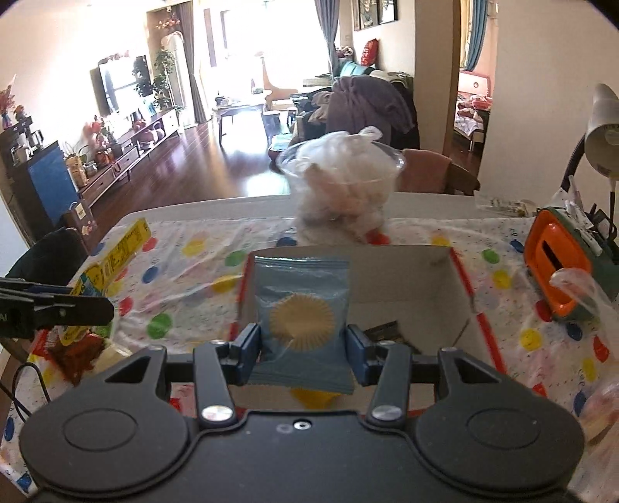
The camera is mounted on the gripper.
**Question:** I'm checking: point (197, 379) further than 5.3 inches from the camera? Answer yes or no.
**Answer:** no

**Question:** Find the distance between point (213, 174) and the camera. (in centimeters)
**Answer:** Close to 275.3 centimeters.

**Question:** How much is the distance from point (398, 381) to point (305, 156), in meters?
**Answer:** Roughly 0.451 meters in a straight line.

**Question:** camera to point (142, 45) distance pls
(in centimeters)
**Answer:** 285.3 centimeters.

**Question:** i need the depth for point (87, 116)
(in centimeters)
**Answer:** It's 223.5 centimeters away.

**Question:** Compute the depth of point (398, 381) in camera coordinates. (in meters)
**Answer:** Somewhere near 0.071 meters.

